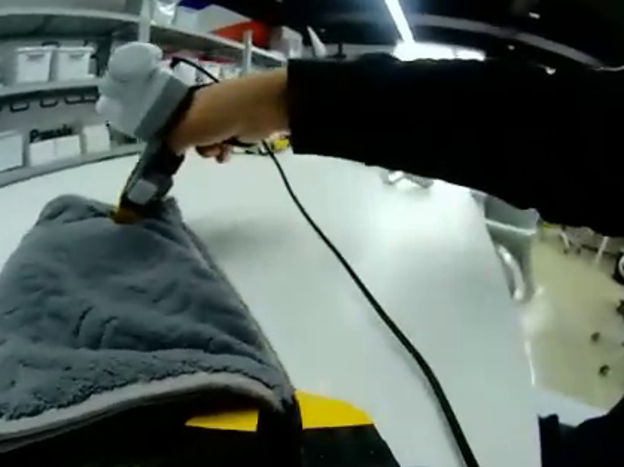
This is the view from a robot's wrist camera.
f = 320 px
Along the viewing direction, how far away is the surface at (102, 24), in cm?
Approximately 169.2 centimeters
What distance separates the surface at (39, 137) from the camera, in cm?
Approximately 180.3 centimeters
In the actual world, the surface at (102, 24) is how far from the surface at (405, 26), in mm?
Approximately 4136 millimeters
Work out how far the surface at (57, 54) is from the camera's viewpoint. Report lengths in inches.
Approximately 51.7 inches
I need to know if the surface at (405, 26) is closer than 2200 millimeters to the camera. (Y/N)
N
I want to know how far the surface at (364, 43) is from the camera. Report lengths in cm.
Approximately 544.8 centimeters
